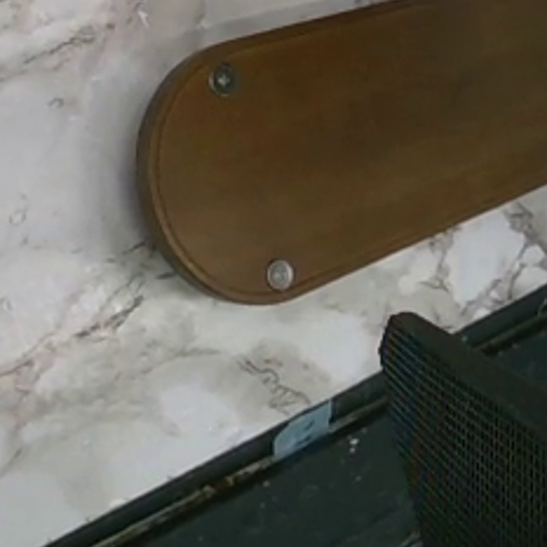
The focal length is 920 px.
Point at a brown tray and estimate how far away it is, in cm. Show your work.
Position in the image: (308, 151)
Opposite edges: (345, 15), (438, 231)
Apparent size = sqrt((438 - 345)**2 + (231 - 15)**2) = 235 px
Physical size ~ 10.0 cm
Depth = focal length * physical size / apparent size = 920 * 10.0 / 235 = 39.1 cm
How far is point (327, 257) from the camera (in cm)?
36.2
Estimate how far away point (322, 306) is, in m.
0.395
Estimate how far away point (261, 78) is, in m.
0.348
